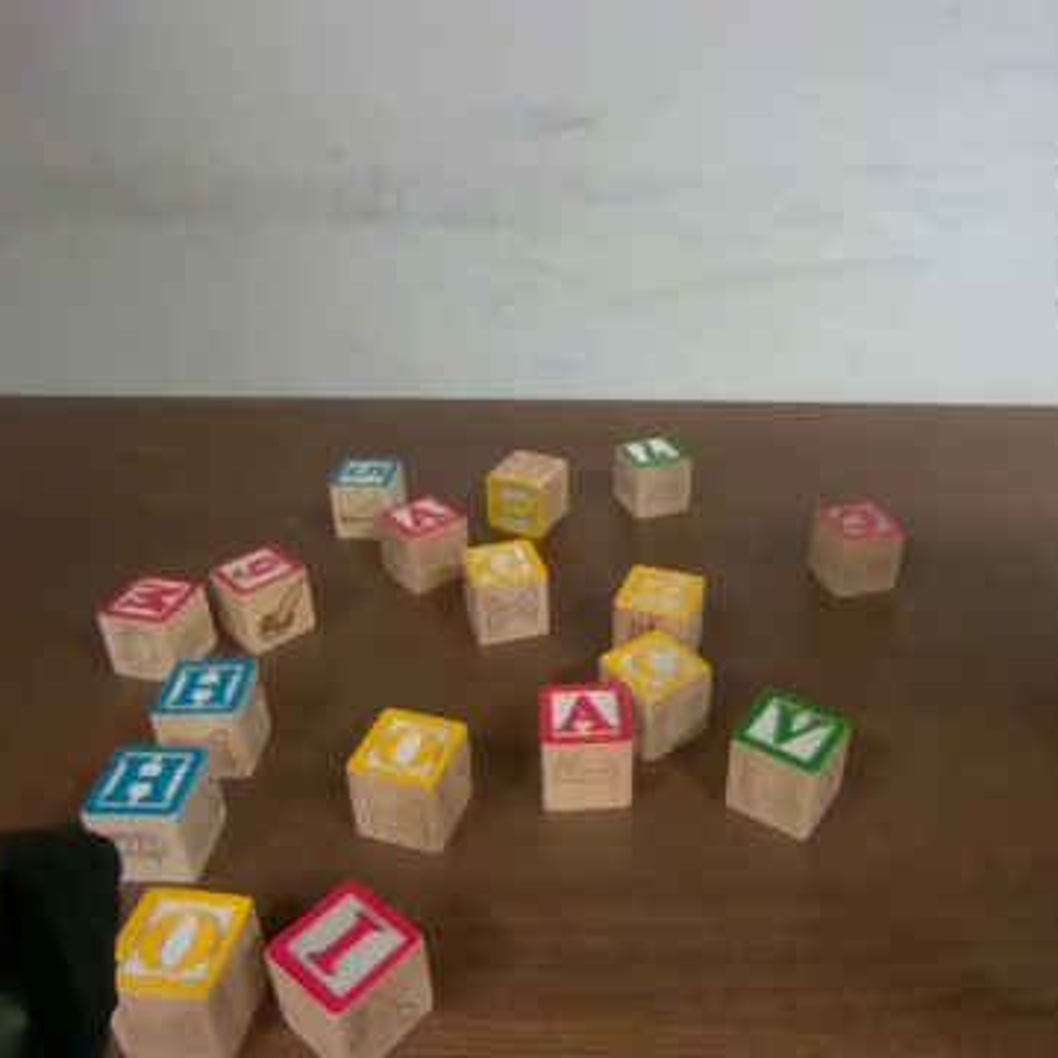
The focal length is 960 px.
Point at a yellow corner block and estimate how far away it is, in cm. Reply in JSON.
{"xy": [183, 927], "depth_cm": 24.8}
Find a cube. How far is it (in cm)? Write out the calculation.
Position in the image: (792, 736)
Edge pixels: (760, 818), (813, 706)
Size in the image = sqrt((813 - 760)^2 + (818 - 706)^2) = 124 px
Physical size: about 4.1 cm
Depth = focal length * physical size / size in the image = 960 * 4.1 / 124 = 31.7 cm
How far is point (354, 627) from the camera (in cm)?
41.3
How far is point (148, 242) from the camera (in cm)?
57.8
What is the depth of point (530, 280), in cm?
58.3
